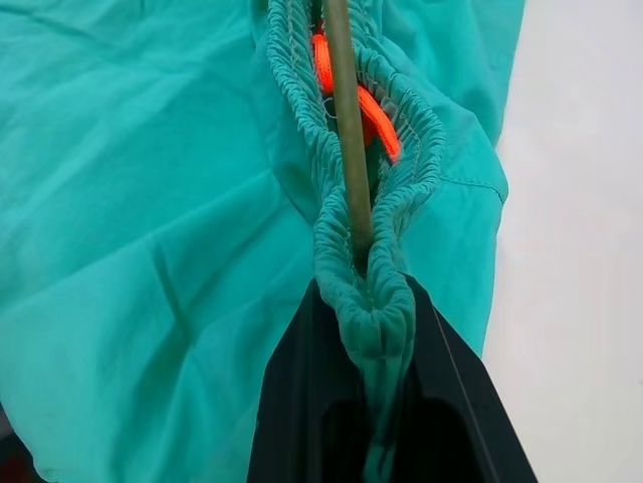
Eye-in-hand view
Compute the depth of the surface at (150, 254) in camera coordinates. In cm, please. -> 12.2
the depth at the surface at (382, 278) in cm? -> 6.8
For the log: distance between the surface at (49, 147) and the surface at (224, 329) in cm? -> 10.2
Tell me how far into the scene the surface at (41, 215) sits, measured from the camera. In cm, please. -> 13.4
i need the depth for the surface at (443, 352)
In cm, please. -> 6.2
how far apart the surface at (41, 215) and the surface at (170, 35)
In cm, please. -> 9.4
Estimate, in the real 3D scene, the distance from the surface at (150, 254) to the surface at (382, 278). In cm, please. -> 8.3
